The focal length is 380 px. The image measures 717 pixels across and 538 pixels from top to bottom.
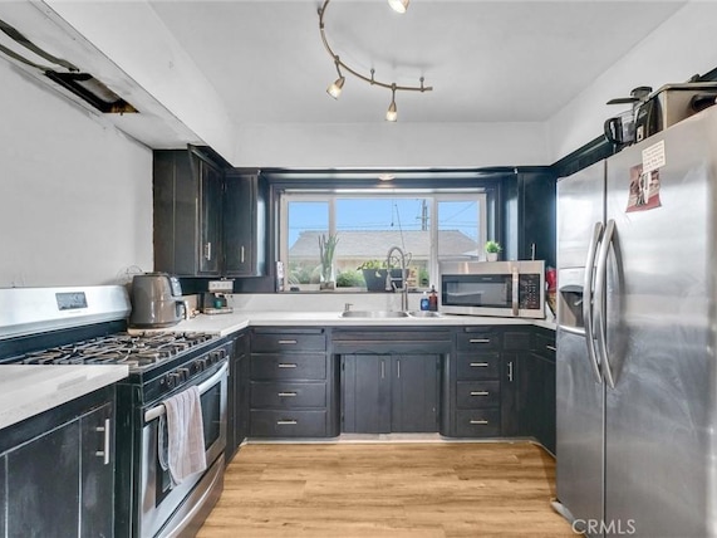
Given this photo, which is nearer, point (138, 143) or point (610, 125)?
point (610, 125)

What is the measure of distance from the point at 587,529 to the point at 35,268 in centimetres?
272

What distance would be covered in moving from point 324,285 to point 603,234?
242 centimetres

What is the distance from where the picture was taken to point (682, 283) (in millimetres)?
1195

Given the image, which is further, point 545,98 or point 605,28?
point 545,98

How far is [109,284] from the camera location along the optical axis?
7.18 ft

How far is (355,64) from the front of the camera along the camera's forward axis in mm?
2324

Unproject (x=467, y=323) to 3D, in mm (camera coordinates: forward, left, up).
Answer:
(2862, -817, -410)

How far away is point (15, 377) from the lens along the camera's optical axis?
3.77ft

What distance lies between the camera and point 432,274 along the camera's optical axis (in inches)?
144

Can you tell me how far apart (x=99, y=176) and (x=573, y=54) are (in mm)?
2800

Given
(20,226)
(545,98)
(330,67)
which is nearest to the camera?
(20,226)

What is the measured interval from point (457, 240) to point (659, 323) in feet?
7.98

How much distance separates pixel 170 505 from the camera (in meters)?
1.53

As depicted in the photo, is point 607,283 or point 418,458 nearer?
point 607,283

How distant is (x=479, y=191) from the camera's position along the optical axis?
11.9ft

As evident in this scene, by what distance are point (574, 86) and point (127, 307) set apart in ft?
10.5

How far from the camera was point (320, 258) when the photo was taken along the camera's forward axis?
3621 millimetres

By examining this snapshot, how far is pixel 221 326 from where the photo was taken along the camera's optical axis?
2343 mm

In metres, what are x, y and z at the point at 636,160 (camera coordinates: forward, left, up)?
(1.41, -1.02, 0.40)

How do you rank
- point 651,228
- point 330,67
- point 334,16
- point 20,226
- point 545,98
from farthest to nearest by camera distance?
point 545,98, point 330,67, point 334,16, point 20,226, point 651,228

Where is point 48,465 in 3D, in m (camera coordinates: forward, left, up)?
(1.01, 0.82, -0.52)

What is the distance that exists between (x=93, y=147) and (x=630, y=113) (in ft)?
8.64
